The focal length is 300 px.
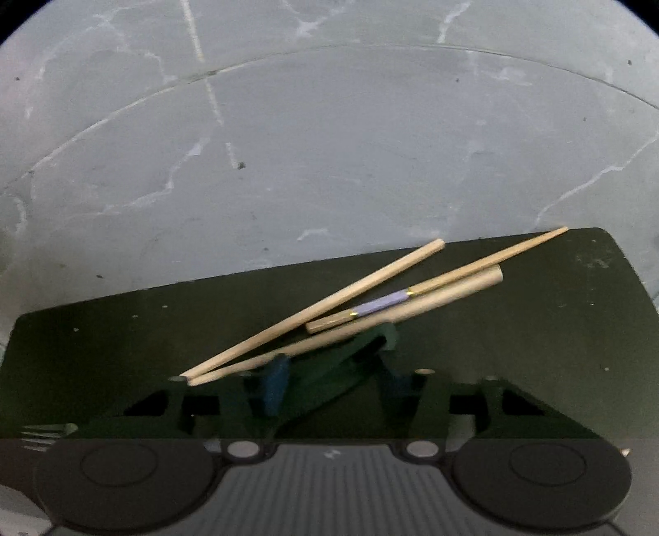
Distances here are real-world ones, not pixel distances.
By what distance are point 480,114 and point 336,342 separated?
0.530ft

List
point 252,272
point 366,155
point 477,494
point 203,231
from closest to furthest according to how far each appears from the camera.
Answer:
point 477,494 → point 366,155 → point 203,231 → point 252,272

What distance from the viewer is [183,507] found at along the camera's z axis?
3.8cm

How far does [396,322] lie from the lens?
0.184m

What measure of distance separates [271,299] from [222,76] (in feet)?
0.462

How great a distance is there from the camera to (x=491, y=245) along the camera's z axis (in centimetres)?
21.7

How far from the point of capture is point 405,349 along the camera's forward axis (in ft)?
0.574

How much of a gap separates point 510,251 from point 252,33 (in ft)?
0.717

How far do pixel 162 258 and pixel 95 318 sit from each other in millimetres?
100

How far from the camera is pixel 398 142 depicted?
0.527 feet

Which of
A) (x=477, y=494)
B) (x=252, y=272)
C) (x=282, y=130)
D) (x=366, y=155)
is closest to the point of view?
(x=477, y=494)

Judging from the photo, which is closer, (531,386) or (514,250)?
(531,386)

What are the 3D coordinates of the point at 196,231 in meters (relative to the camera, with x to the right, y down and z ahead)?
(-0.095, -0.035, 0.187)

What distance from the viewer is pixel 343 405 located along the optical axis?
0.148 metres

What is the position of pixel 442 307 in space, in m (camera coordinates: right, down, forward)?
(0.066, 0.015, 0.189)

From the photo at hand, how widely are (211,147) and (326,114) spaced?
2.51 inches

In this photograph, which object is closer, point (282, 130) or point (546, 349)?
point (282, 130)

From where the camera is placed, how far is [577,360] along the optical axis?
0.515ft

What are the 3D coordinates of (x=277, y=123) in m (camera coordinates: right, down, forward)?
(-0.032, -0.083, 0.141)

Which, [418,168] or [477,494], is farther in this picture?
[418,168]

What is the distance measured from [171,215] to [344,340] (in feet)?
0.443

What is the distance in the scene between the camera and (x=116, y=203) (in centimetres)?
15.7

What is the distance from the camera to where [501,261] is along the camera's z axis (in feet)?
0.675
